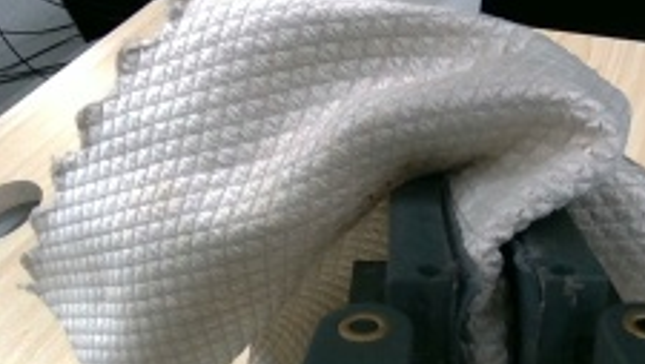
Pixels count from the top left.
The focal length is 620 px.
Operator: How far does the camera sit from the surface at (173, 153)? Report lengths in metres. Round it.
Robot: Depth: 0.12 m.
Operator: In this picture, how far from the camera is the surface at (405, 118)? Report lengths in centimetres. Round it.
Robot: Roughly 10 cm.
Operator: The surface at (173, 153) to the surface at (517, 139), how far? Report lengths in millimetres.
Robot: ~64 mm
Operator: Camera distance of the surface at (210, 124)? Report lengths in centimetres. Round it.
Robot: Close to 12 cm.
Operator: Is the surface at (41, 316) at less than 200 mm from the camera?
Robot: No
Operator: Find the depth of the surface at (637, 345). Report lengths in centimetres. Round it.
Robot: Looks like 6 cm.
